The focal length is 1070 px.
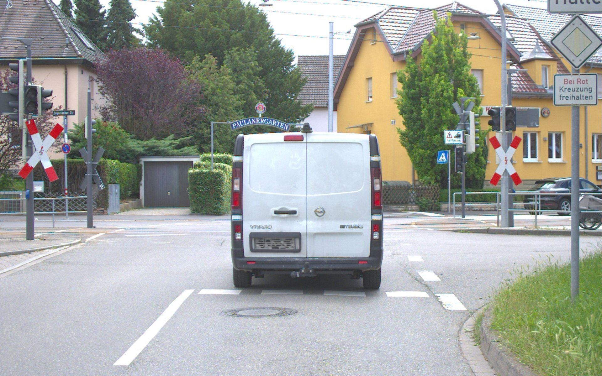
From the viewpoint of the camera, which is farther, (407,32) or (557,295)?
(407,32)

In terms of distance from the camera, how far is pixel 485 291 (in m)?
13.6

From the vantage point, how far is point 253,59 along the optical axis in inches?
2479

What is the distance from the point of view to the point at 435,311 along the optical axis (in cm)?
1149

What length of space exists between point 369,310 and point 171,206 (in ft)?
130

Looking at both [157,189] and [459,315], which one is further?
[157,189]

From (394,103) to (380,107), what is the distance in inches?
64.1

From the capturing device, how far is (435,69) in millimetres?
51563

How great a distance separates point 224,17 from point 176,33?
11.2 ft

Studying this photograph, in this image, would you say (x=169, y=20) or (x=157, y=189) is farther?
(x=169, y=20)

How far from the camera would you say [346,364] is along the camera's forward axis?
840 centimetres

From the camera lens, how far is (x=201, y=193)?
45.9 metres

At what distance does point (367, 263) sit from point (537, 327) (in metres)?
3.49

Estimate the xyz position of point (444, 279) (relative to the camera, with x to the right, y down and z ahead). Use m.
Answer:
(2.02, 1.31, 14.91)

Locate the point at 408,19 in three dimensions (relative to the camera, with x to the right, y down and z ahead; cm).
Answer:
(582, -875, 5732)

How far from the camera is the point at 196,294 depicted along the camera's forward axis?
1284 cm

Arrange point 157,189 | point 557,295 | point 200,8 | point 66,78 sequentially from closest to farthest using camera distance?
point 557,295 < point 157,189 < point 66,78 < point 200,8

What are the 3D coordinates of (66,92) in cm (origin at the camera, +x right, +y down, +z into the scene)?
(-1203, -468, 5545)

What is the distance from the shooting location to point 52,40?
56.3 m

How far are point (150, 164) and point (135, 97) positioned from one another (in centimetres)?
545

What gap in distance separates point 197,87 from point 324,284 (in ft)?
140

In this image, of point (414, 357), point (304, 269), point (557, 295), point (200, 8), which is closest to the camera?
point (414, 357)

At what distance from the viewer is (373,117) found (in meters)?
58.8
